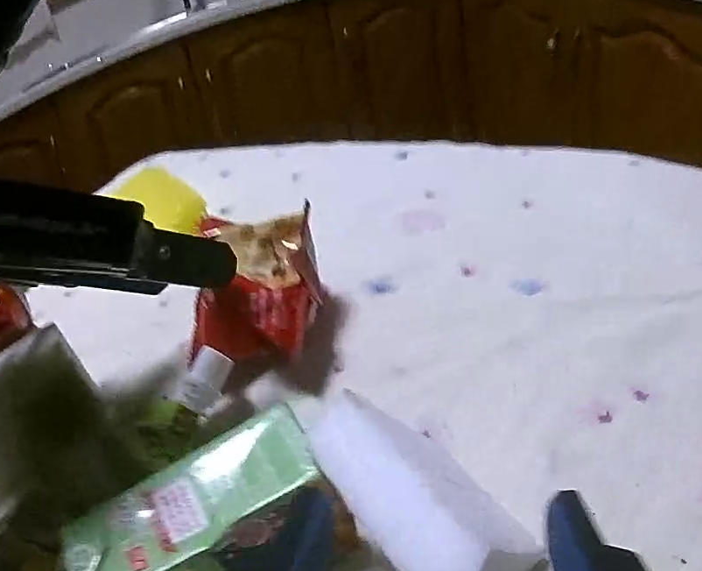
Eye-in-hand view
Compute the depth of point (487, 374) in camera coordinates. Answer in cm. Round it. 21 cm.
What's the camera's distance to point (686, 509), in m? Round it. 0.14 m.
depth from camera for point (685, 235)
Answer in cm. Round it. 25 cm.
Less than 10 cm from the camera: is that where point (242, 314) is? No.
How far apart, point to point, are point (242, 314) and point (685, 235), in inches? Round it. 9 in.
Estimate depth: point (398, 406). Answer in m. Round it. 0.21 m.
